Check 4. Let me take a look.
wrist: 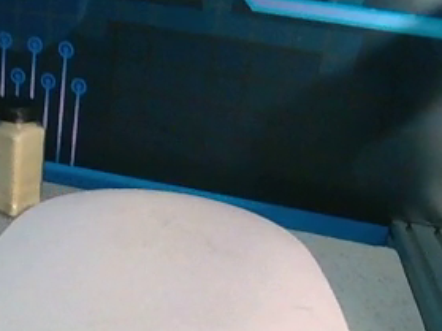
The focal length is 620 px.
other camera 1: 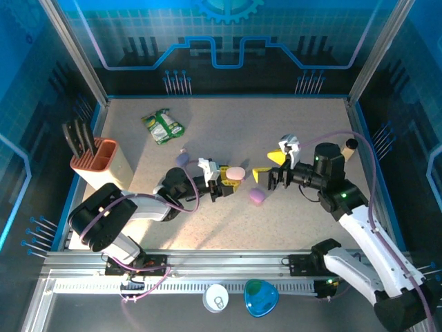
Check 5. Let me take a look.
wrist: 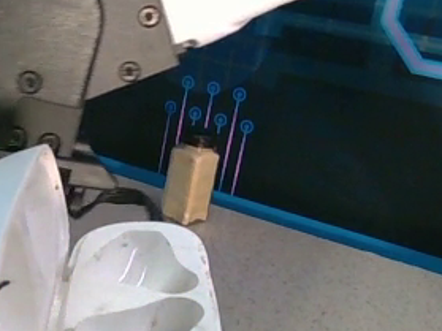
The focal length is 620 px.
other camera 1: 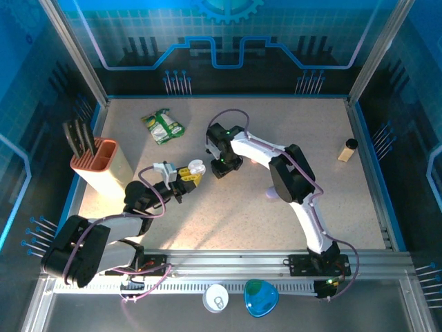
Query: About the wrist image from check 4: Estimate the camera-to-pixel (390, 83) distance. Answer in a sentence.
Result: The depth of pixel (390, 83) is 0.656 m.
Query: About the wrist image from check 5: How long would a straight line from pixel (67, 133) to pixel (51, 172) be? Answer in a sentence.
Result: The actual distance between pixel (67, 133) and pixel (51, 172) is close to 0.090 m.
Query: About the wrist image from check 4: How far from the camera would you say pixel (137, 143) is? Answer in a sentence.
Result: The range from the camera to pixel (137, 143) is 0.702 m.
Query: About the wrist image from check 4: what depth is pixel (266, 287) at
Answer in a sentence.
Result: Looking through the camera, pixel (266, 287) is about 0.069 m away.
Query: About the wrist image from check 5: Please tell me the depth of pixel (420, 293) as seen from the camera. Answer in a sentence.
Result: From the lens, pixel (420, 293) is about 0.649 m away.
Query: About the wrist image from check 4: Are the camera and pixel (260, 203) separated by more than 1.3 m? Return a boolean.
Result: false
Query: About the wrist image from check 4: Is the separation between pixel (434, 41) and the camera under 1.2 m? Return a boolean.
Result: true
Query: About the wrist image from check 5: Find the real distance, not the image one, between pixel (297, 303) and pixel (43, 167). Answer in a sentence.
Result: Pixel (43, 167) lies at a distance from pixel (297, 303) of about 0.516 m.
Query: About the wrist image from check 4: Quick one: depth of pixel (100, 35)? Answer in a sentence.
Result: Measured from the camera, pixel (100, 35) is 0.664 m away.
